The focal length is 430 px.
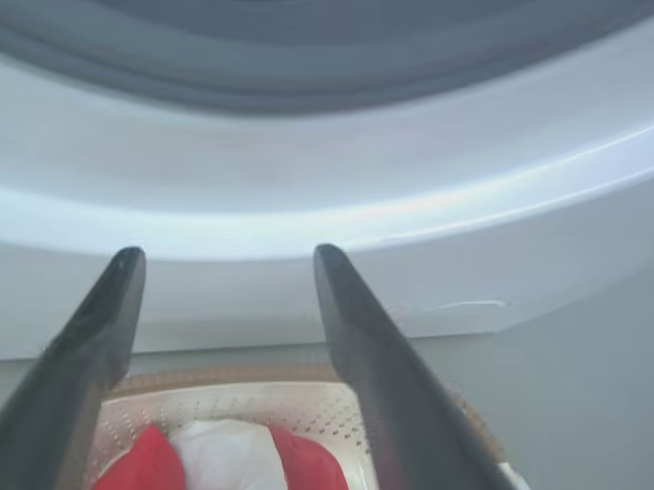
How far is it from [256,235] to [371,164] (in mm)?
70

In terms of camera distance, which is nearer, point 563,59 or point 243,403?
point 563,59

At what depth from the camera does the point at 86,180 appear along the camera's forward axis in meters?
0.180

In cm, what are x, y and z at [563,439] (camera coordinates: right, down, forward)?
(23.4, 19.6, 48.6)

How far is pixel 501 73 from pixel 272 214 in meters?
0.118

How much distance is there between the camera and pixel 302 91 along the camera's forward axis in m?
0.162

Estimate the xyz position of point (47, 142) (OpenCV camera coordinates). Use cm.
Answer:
(-11.3, -4.2, 15.7)

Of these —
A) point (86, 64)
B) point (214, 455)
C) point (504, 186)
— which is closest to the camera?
point (86, 64)

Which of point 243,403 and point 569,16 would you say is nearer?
point 569,16

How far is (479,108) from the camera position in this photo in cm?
18.6

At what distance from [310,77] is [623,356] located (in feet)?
1.820

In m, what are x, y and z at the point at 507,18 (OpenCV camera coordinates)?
(0.064, -0.082, 0.167)

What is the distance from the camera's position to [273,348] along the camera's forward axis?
403 millimetres

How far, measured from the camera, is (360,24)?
177 millimetres

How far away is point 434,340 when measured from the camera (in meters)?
0.498

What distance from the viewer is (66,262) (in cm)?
20.4

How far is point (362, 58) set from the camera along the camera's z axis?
0.544 feet

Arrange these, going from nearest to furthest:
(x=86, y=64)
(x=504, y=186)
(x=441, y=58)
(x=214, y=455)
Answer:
(x=86, y=64) < (x=441, y=58) < (x=504, y=186) < (x=214, y=455)

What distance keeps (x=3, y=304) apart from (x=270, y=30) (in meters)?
0.232

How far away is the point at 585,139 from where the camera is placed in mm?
217

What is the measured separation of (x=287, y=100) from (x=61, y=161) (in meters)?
0.101

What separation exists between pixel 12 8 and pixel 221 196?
117 millimetres

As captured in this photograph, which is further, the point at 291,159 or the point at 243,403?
the point at 243,403
